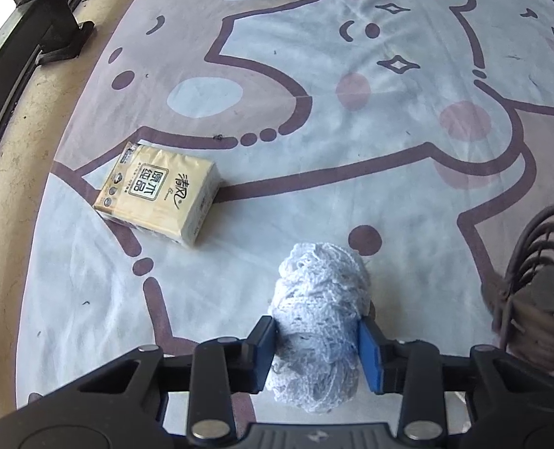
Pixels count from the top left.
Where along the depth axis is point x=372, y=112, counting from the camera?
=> 0.260 m
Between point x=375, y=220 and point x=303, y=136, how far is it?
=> 0.081 m
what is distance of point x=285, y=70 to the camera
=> 0.285 m
